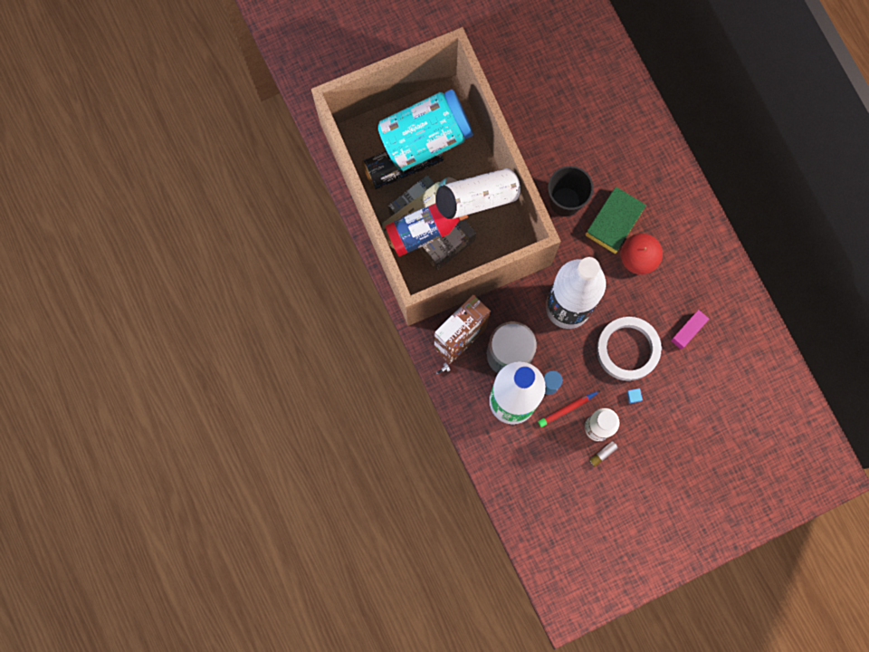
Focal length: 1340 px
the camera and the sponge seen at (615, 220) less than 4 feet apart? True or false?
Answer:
false
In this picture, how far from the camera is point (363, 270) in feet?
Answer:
10.1 feet
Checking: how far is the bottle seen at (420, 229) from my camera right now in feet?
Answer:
6.8 feet
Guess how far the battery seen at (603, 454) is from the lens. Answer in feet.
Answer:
7.1 feet
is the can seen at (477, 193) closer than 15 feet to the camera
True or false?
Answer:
true
